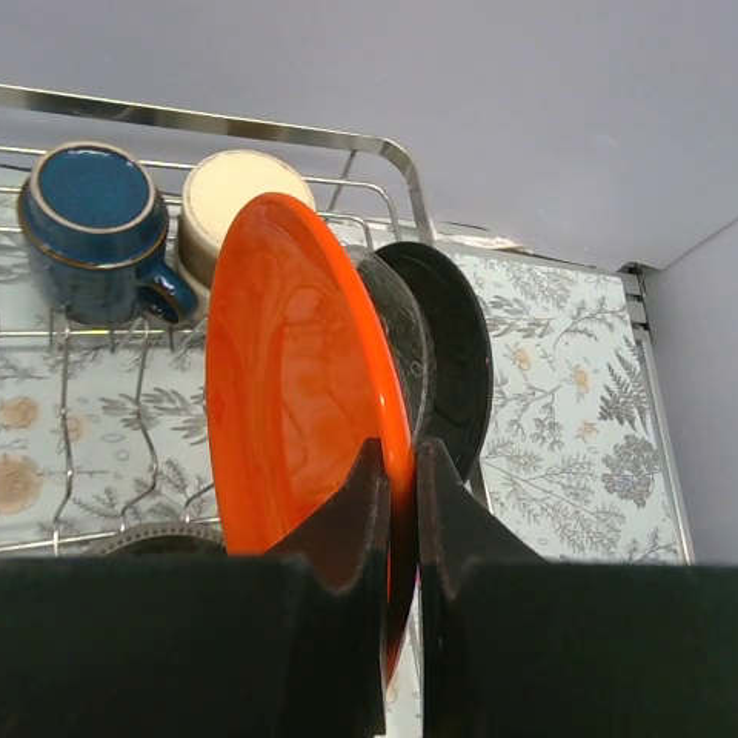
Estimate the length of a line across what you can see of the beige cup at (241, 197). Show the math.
Actual size ≈ 6.9 cm
Endpoints: (177, 252), (283, 163)
Apparent size = sqrt((283 - 177)^2 + (252 - 163)^2) = 138 px
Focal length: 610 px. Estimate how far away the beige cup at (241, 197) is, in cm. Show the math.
Distance from the camera = focal length * actual size / apparent size = 610 * 6.9 / 138 = 30.5 cm
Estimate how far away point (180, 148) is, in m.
0.376
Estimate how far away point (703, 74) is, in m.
0.357
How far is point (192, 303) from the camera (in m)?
0.319
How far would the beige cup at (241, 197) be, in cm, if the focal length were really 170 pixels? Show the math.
Distance from the camera = focal length * actual size / apparent size = 170 * 6.9 / 138 = 8.5 cm
